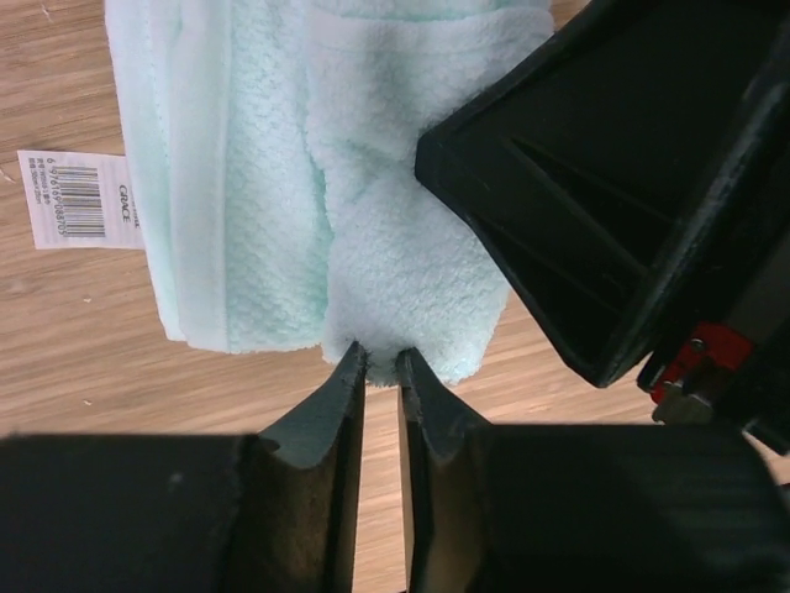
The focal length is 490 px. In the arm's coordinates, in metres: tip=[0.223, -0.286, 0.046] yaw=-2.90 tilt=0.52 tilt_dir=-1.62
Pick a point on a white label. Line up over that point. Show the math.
White label: at (80, 200)
Where the gripper would land: (385, 358)
Gap right in the picture ≈ -0.091 m
Gap up in the picture ≈ 0.045 m
Picture right, in the arm's axes = (cos(yaw), sin(yaw)) = (cos(-2.90), sin(-2.90)) = (-0.971, -0.239)
Picture up, in the arm's axes = (-sin(yaw), cos(yaw)) = (0.239, -0.971)
Move = gap right · picture right + gap up · picture up = -0.091 · (-0.971, -0.239) + 0.045 · (0.239, -0.971) = (0.099, -0.022) m
Target = tip + move = (0.223, -0.286) + (0.099, -0.022) = (0.322, -0.308) m
Distance to move = √(0.099² + (-0.022)²) = 0.101 m
Lined up before the move (within 0.02 m)? 0.101 ≥ 0.02, so no
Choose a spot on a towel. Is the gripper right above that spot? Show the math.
Towel: at (275, 116)
Where the gripper would land: (385, 358)
Gap right in the picture ≈ -0.027 m
Gap up in the picture ≈ 0.070 m
Picture right, in the arm's axes = (cos(yaw), sin(yaw)) = (cos(-2.90), sin(-2.90)) = (-0.971, -0.239)
Picture up, in the arm's axes = (-sin(yaw), cos(yaw)) = (0.239, -0.971)
Move = gap right · picture right + gap up · picture up = -0.027 · (-0.971, -0.239) + 0.070 · (0.239, -0.971) = (0.043, -0.062) m
Target = tip + move = (0.223, -0.286) + (0.043, -0.062) = (0.266, -0.348) m
Distance to move = √(0.043² + (-0.062)²) = 0.075 m
Lined up (within 0.02 m)? 0.075 ≥ 0.02, so no
